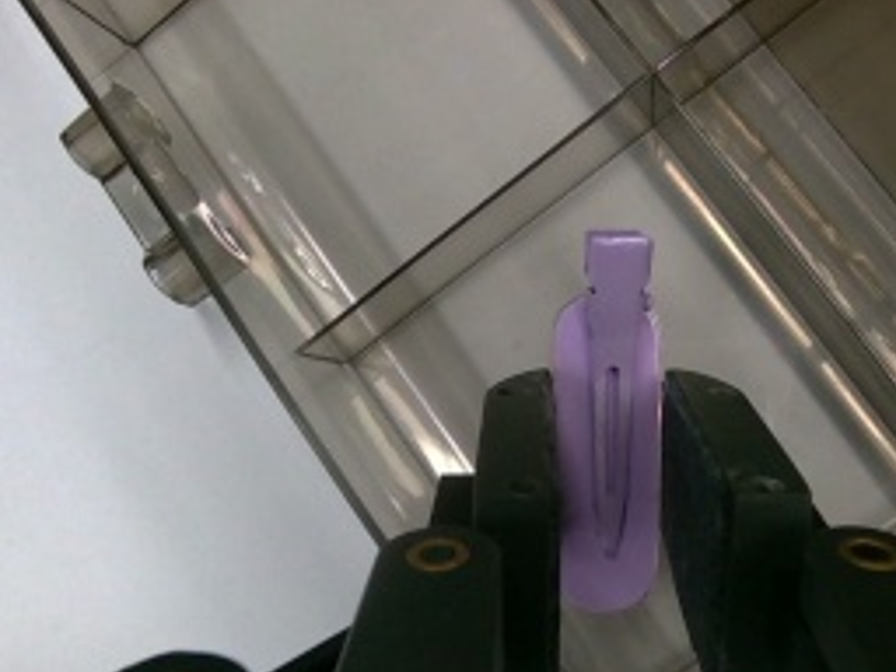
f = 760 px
Prompt: Cropping away the half of the image with the part of the smoky drawer at pixel (785, 201), which half would be kept, left or right?
Response: left

Prompt: The smoky drawer at pixel (785, 201) would end up on which side, left or right, if the picture were turned through 360°?
Response: right

